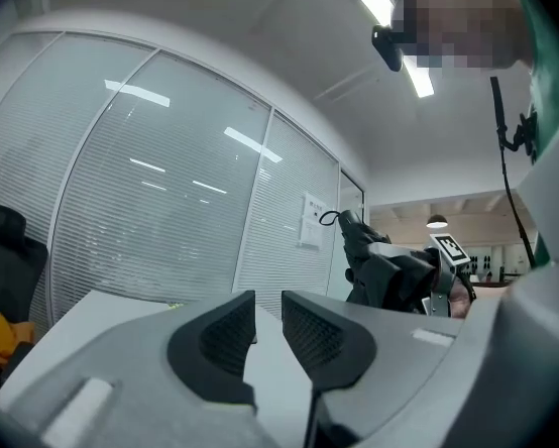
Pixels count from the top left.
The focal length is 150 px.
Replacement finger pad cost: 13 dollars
With pixel (143, 171) as zero, what's the depth of pixel (315, 174) in inches?
Roughly 36.7 inches.
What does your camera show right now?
My camera looks past my two dark gripper fingers at a room with tall glass panels backed by blinds, with another gripper-like device on the right.
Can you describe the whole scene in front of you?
I see an indoor space with large framed glass panels and closed blinds that reflect the ceiling lights. My dark, ridged gripper fingers are at the bottom, and a dark device with a black-and-white square marker is on the right. Part of a black chair is at the left edge, and a person with a blurred-out face is partly visible at the upper right.
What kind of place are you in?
An indoor office or workshop space
How far away from the viewer does pixel (219, 179) sit in inches?
Roughly 35.5 inches.
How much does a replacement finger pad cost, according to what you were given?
13 dollars
